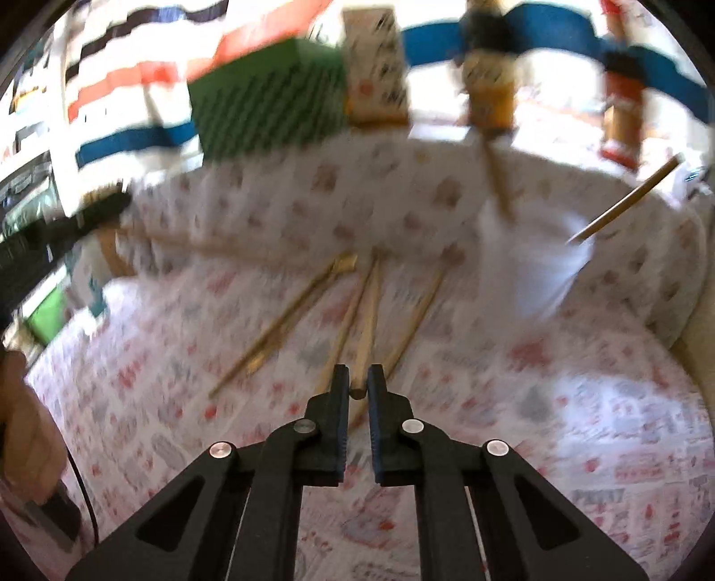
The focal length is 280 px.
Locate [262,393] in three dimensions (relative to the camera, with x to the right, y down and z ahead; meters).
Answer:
(-0.072, 0.070, 0.192)

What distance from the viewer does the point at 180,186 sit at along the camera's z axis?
1.195 ft

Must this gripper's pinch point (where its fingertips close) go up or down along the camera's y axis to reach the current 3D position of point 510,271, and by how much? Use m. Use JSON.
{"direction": "up", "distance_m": 0.058}

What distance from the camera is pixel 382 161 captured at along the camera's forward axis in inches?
10.19

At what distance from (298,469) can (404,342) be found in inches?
6.78

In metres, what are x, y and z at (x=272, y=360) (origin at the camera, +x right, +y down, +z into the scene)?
(-0.071, 0.049, 0.219)

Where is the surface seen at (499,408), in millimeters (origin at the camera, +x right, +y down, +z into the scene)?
(100, 75, 164)

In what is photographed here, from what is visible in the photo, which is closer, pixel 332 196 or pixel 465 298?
pixel 465 298

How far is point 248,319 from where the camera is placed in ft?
0.86

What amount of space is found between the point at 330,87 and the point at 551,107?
0.32 m

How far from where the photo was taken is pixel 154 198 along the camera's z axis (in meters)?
0.40

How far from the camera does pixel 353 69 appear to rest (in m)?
0.21

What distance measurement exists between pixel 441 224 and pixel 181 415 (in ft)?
1.02

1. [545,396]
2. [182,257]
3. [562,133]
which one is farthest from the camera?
[182,257]

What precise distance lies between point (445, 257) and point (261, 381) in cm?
23.7

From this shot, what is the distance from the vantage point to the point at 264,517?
0.04 meters

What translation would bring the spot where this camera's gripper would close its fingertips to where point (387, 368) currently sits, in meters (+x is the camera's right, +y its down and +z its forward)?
(0.022, 0.015, 0.075)

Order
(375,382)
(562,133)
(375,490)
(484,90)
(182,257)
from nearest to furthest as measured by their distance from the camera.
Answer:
1. (375,382)
2. (375,490)
3. (484,90)
4. (562,133)
5. (182,257)

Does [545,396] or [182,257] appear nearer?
[545,396]

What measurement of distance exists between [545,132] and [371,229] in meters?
0.28

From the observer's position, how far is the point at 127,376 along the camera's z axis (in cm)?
20.4

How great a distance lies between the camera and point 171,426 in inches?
6.50

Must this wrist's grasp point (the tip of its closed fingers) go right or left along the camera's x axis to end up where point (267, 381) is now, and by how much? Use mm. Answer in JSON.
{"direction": "left", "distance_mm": 72}

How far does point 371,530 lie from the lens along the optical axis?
0.11 metres

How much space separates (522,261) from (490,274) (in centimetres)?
3.3

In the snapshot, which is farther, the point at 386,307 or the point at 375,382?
the point at 386,307

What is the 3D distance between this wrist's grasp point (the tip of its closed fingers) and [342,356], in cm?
9.0
